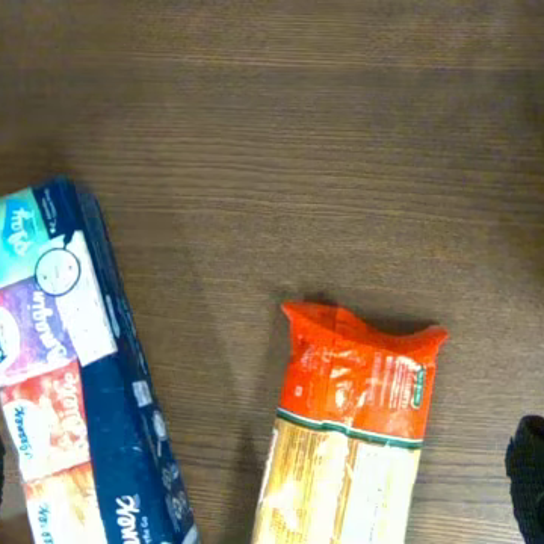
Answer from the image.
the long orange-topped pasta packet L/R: Right
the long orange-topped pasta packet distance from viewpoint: 10.6 in
